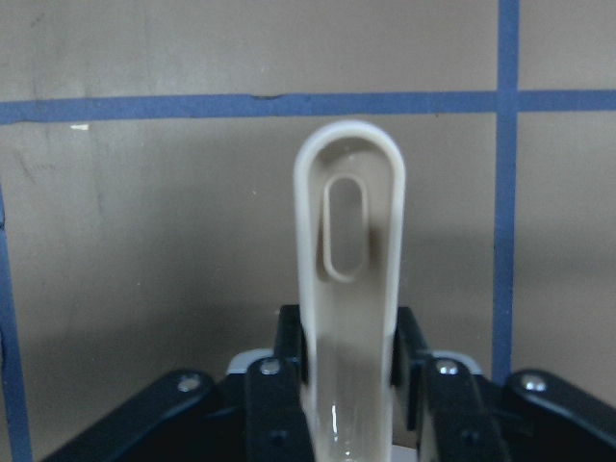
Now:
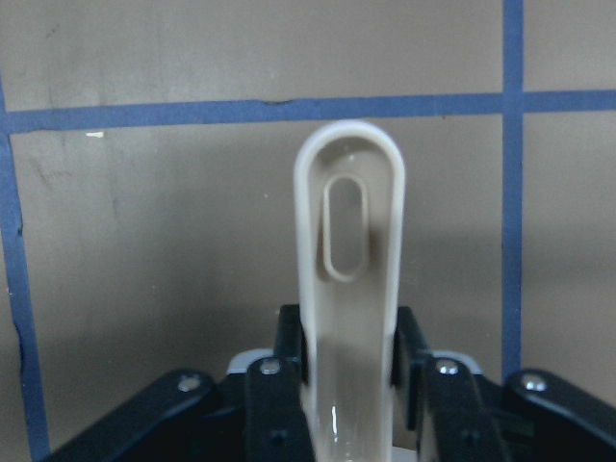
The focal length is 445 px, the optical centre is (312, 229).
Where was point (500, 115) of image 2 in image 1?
[493, 114]
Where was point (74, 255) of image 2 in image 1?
[57, 250]
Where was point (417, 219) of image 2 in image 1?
[408, 219]
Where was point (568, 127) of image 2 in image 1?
[563, 127]
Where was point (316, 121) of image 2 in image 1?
[306, 117]
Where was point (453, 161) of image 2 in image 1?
[446, 159]
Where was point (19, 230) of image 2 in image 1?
[1, 224]
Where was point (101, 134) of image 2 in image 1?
[86, 126]
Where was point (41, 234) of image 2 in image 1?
[24, 228]
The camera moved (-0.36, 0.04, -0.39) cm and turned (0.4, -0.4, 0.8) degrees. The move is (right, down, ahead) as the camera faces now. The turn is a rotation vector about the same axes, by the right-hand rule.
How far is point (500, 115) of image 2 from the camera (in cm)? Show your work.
In image 1: (493, 114)
Lens distortion: small
Without the rotation = (493, 114) rotated by (-0.4, 0.4, -0.8) degrees = (495, 114)
Disparity in x = 495 - 500 = -5 px, too small to triangulate
Depth ≈ 20.8 cm
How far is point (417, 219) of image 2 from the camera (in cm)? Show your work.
In image 1: (408, 219)
Lens distortion: small
Without the rotation = (408, 219) rotated by (-0.4, 0.4, -0.8) degrees = (411, 221)
Disparity in x = 411 - 417 = -6 px, too small to triangulate
Depth ≈ 21.1 cm
